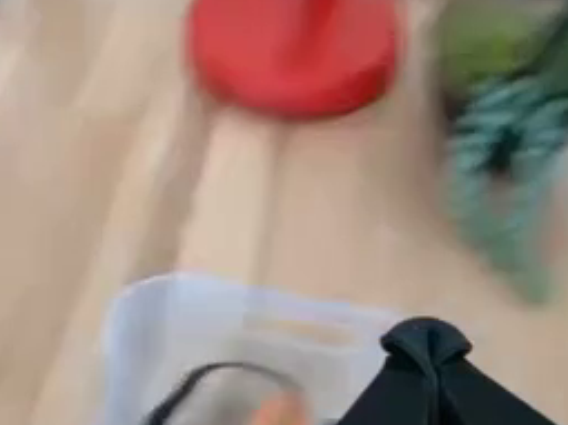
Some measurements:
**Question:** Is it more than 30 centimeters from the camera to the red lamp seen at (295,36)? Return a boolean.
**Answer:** True

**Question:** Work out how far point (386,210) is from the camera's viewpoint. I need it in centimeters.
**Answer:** Approx. 41.6 centimeters.

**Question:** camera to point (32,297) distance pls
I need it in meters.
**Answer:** Approx. 0.382 meters.

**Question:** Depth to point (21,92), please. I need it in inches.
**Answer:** Approx. 18.8 inches.

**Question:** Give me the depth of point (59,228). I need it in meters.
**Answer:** Approx. 0.410 meters.

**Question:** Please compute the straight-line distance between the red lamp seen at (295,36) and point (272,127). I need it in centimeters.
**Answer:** Approx. 6.1 centimeters.

